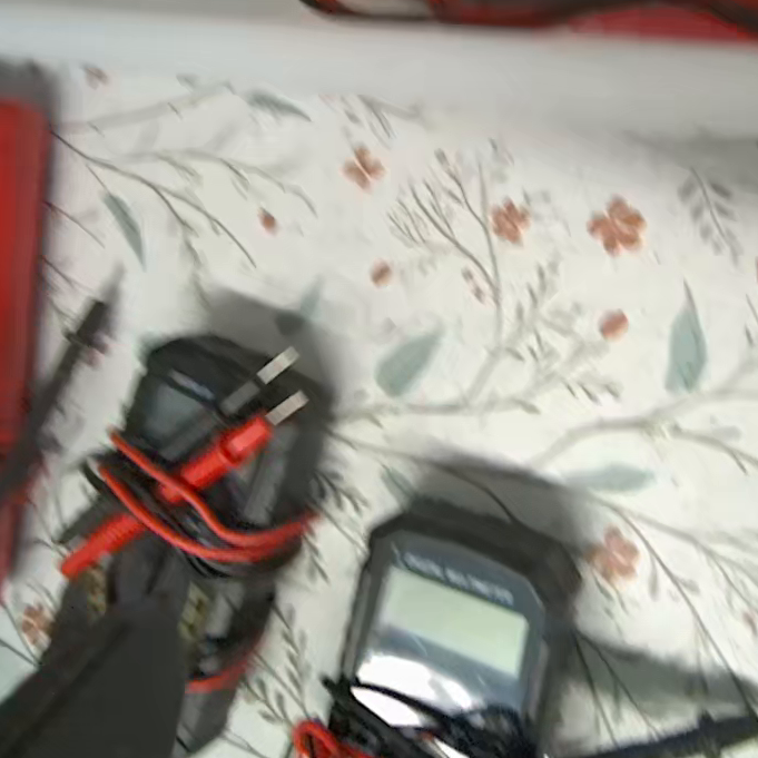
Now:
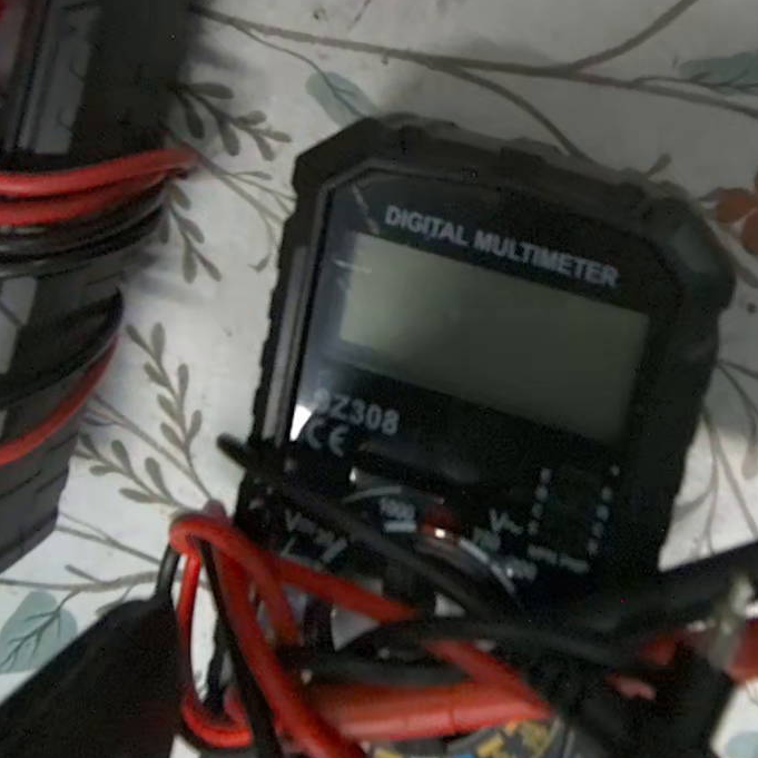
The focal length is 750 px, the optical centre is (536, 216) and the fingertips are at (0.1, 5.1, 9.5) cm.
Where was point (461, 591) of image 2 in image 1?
out of view
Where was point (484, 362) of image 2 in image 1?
[450, 640]
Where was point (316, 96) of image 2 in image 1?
[383, 480]
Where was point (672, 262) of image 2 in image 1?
[539, 591]
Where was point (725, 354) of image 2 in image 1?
[595, 640]
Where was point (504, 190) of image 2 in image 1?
[461, 551]
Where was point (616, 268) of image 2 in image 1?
[511, 593]
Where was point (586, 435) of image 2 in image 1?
[500, 684]
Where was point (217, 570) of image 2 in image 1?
[315, 751]
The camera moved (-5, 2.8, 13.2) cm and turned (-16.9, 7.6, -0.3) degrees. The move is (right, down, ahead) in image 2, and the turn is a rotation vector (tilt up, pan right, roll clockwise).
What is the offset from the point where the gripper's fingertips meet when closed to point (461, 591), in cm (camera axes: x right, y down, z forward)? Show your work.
Same point in image 1: out of view, so can't triangulate
Depth by eye ≈ 10.4 cm
Right of the camera ≈ -1.0 cm
Down from the camera ≈ 4.9 cm
From the fingertips = (right, down, depth) − fingertips = (-1.0, 4.9, 10.4) − (0.1, 5.1, 9.5) = (-1.1, -0.2, 0.9) cm
Is that point where the fingertips would close? maybe
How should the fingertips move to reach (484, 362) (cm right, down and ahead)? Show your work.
Same point in image 1: (450, 640)
Lens distortion: small
With the camera's turn undone = (450, 640) rotated by (16.9, -7.6, 0.3) degrees = (360, 389)
Parallax in x = 360 − 484 = -124 px
Pixels from centre = 360 − 536 = -176 px
Depth = (focal length × move right − pixels from centre × move ahead) / parallax = (750 × (-5) − (-176) × 13.2) / (-124) = (-3750 − (-2323.2)) / (-124) = -1426.8 / (-124) = 11.5 cm
Right of the camera = (x − centre x) × depth / focal length = (484 − 536) × 11.5 / 750 = -0.8 cm
Down from the camera = (y − centre y) × depth / focal length = (362 − 216) × 11.5 / 750 = 2.2 cm
From the fingertips = (right, down, depth) − fingertips = (-0.8, 2.2, 11.5) − (0.1, 5.1, 9.5) = (-0.9, -2.9, 2.0) cm
Is that point where the fingertips would close? no
